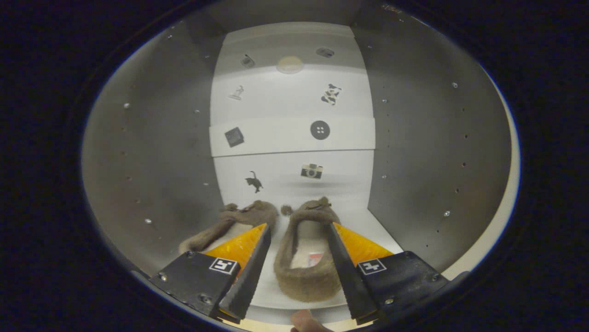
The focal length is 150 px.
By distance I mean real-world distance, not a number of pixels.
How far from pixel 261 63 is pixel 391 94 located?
0.28 m

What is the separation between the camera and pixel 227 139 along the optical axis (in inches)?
11.32

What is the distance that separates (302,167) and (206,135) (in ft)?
0.71

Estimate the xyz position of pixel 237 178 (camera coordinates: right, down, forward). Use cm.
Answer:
(-13.6, 1.6, 31.1)

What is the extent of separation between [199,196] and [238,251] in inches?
8.05

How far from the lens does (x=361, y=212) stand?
12.47 inches

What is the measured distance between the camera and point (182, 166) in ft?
0.64

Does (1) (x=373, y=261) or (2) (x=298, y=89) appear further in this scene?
(2) (x=298, y=89)

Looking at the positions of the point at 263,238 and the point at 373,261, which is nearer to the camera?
the point at 373,261

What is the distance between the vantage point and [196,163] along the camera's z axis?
235 millimetres

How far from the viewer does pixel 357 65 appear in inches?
9.53

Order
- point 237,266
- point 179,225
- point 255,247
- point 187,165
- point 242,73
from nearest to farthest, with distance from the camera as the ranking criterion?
1. point 237,266
2. point 255,247
3. point 179,225
4. point 187,165
5. point 242,73

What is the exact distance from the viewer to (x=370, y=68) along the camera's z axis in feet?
0.73

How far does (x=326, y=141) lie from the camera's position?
0.29m

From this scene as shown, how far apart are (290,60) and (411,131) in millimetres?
292

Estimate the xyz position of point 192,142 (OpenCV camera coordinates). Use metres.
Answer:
(-0.194, -0.061, 0.220)

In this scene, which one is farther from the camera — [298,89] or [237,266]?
[298,89]

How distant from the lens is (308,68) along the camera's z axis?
25.1 cm

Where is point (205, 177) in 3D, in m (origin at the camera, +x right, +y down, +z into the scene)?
(-0.189, 0.012, 0.264)

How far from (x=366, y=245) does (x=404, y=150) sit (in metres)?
0.17

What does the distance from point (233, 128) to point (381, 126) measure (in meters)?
0.30

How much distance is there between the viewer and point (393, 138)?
0.707 ft

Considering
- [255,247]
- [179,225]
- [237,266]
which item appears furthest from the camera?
[179,225]
